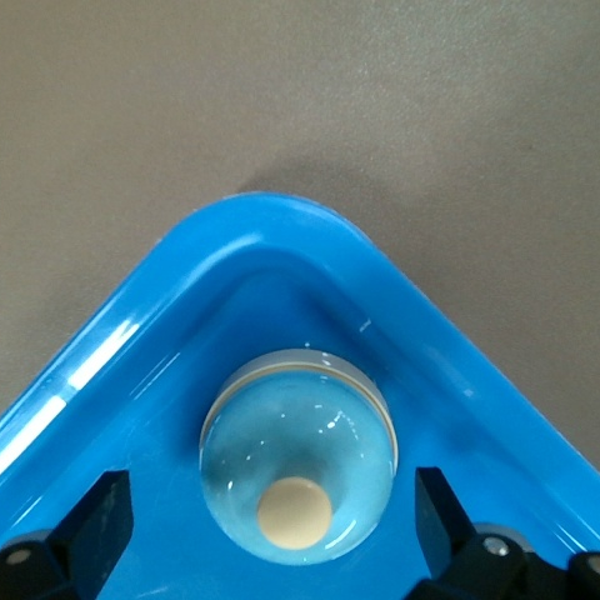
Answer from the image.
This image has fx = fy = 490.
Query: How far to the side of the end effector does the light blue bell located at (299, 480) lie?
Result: 9 millimeters right
